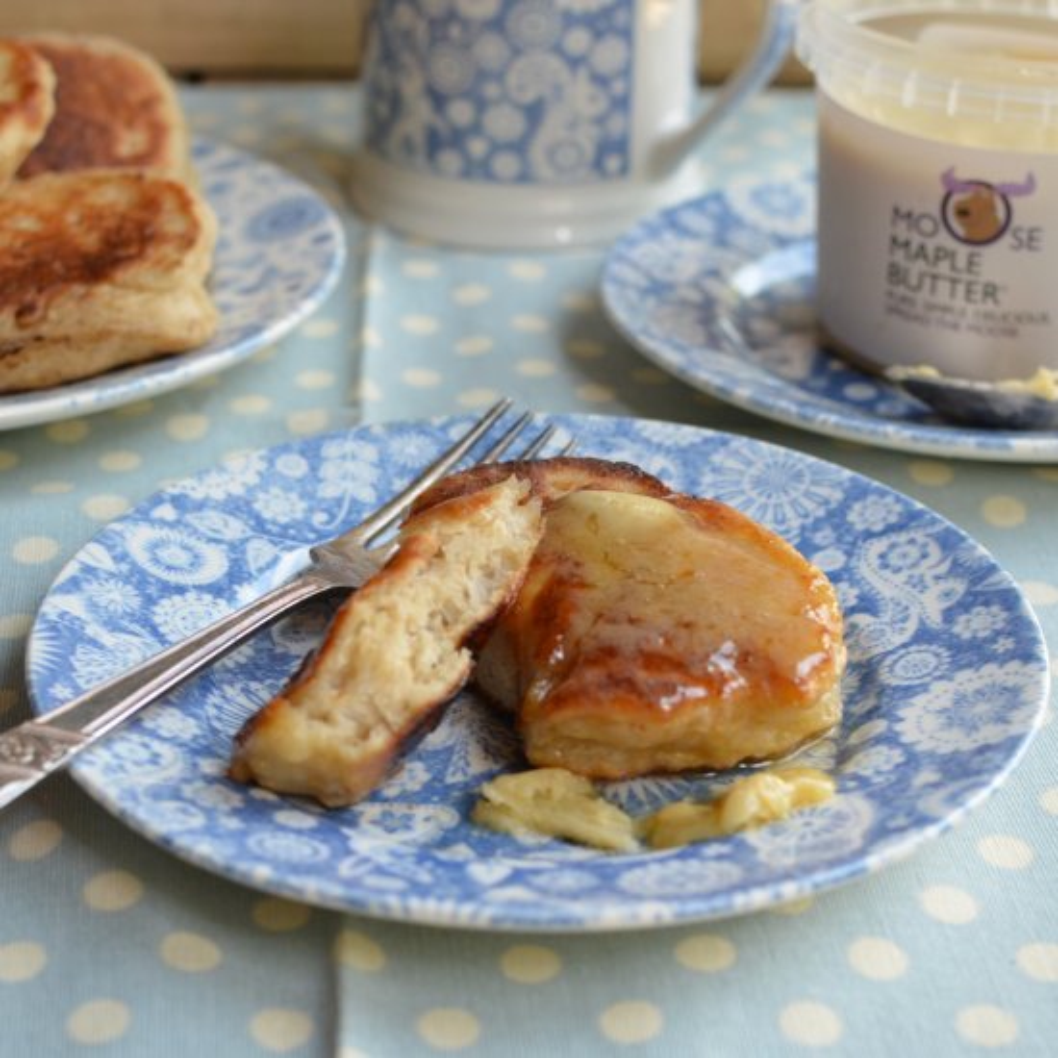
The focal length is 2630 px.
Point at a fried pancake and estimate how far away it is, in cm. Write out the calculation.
Pixel: (660, 629)
Edge pixels: (426, 503), (837, 695)
Size in pixels = √((837 − 426)² + (695 − 503)²) = 454 px
Actual size ≈ 7.8 cm
Distance = focal length × actual size / size in pixels = 2630 × 7.8 / 454 = 45.2 cm
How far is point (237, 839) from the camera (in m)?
0.416
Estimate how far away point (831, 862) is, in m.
0.410
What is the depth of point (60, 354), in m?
0.570
